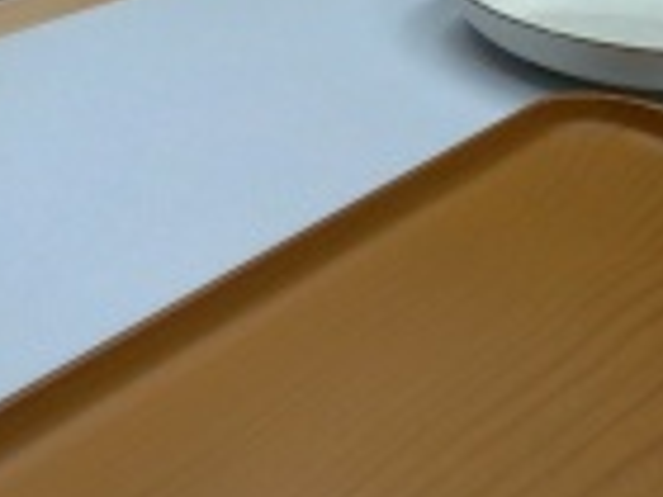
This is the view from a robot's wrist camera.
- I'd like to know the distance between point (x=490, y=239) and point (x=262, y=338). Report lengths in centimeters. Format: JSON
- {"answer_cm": 9.5}
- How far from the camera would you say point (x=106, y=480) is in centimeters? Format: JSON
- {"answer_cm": 24.2}
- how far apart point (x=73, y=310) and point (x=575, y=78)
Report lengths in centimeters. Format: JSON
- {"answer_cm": 26.9}
